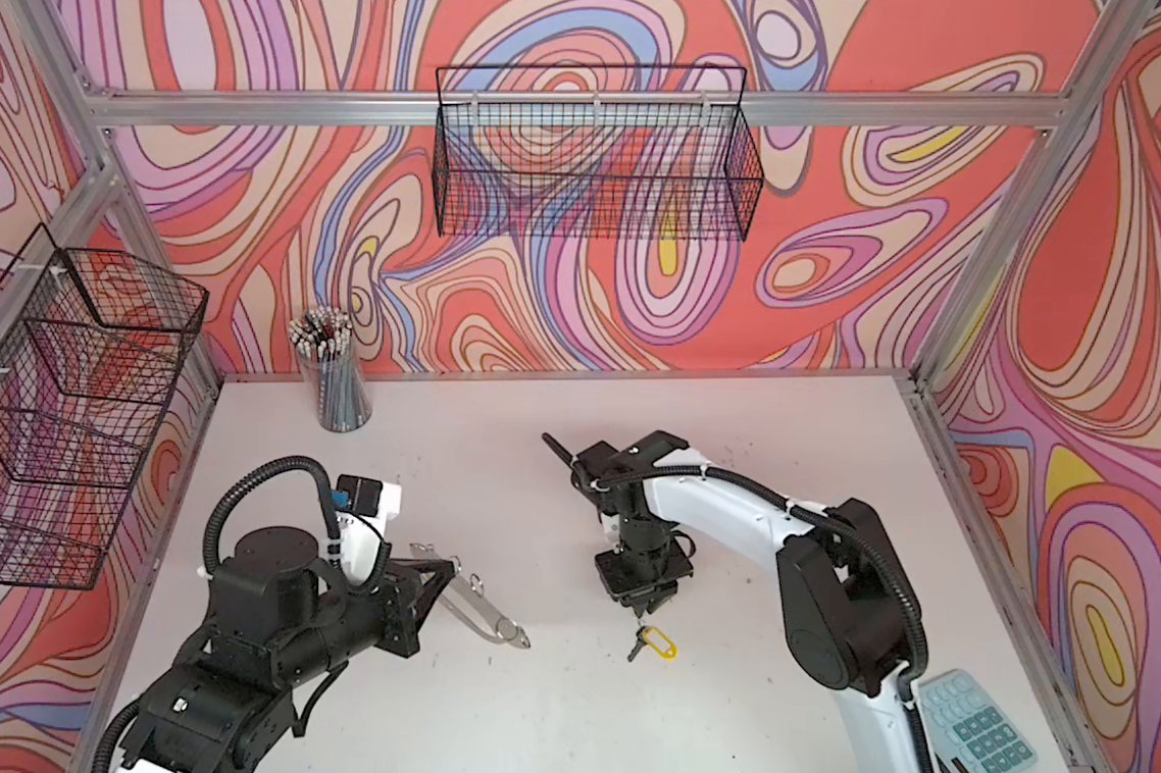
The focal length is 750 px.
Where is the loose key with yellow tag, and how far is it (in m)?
(651, 638), 0.945 m
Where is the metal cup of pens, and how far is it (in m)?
(322, 340), 1.040 m
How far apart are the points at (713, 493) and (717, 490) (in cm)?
0.5
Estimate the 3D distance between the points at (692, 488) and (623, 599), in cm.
22.7
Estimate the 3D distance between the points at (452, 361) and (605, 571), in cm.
53.5
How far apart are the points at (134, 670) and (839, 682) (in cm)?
81.2
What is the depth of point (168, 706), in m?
0.48
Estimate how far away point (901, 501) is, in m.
1.09
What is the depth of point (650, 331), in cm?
123.0
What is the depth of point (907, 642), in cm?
59.5
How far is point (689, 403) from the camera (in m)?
1.24
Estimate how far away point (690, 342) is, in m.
1.25
